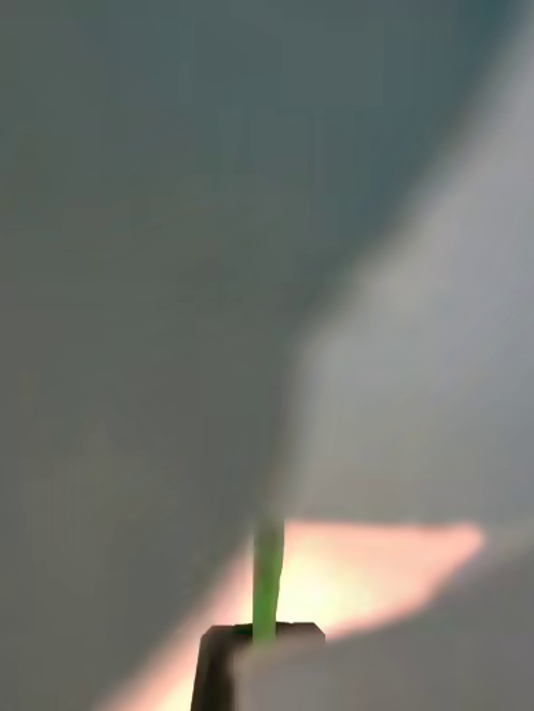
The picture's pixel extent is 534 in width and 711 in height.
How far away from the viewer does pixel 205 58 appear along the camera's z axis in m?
0.189

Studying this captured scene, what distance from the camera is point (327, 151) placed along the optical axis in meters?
0.190

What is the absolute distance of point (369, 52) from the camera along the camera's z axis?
0.184 meters

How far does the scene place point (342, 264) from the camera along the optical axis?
19.5cm

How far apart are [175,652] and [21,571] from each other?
75 millimetres

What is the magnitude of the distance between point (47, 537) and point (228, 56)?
0.658ft

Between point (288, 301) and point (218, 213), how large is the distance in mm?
41

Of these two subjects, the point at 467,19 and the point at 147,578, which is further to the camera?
the point at 147,578

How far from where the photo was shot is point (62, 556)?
22.4 centimetres

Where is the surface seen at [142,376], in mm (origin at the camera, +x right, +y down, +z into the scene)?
(-48, 8, 208)

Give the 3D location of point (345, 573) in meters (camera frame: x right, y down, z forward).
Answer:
(0.027, 0.075, 0.184)

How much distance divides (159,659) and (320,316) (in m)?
0.162

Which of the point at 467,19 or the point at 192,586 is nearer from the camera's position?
the point at 467,19

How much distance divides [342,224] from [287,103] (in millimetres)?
46

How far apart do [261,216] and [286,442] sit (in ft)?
0.274

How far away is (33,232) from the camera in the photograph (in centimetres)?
20.4

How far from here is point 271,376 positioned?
0.203 m

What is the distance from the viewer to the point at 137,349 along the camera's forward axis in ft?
0.679

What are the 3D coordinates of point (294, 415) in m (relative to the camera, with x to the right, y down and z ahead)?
(0.010, 0.022, 0.202)

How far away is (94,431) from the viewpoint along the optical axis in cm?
21.4
